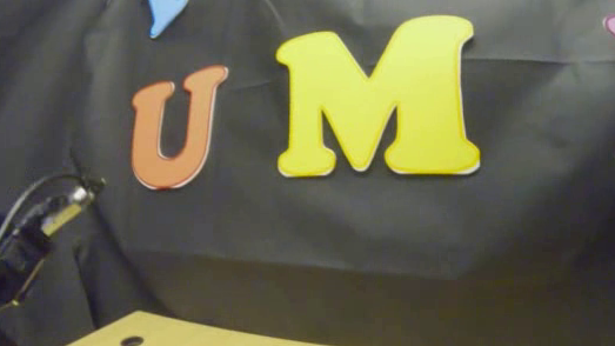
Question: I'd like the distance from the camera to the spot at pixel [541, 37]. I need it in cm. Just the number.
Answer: 47.7

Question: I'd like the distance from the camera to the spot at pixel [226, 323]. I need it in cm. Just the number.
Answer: 69.7

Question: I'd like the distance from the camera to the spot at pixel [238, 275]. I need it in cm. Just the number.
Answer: 68.5

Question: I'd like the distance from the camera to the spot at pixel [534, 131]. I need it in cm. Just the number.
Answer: 47.4

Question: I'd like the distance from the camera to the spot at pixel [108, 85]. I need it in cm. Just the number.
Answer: 94.9

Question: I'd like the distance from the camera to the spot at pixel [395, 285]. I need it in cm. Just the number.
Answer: 55.2

